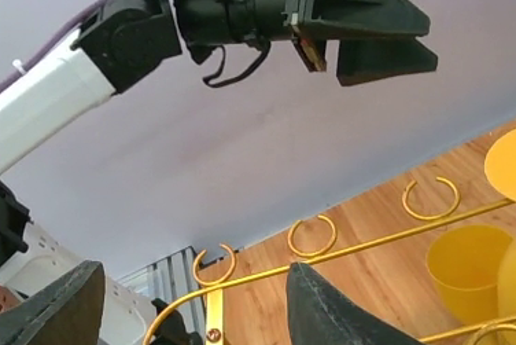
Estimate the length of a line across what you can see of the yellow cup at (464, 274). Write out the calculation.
True size ≈ 9.1 cm
Edge pixels: (456, 316), (474, 226)
Size in pixels = √((474 − 456)² + (316 − 226)²) = 92 px
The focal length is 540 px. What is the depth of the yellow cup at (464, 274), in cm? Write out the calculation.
Distance = focal length × true size / size in pixels = 540 × 9.1 / 92 = 53.4 cm
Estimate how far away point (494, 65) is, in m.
0.879
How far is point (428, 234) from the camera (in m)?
0.763
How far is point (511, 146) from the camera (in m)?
0.331
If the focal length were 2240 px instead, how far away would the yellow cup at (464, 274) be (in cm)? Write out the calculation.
Distance = focal length × true size / size in pixels = 2240 × 9.1 / 92 = 221.6 cm
